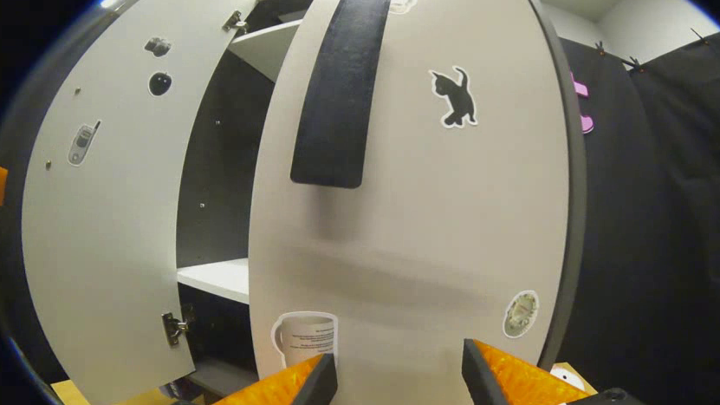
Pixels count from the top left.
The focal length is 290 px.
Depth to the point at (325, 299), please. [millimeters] 136
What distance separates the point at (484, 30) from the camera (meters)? 0.175
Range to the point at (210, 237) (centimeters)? 43.0
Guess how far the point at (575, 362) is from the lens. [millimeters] 541
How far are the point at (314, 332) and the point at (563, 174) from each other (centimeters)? 22.4
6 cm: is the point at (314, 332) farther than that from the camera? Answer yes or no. Yes
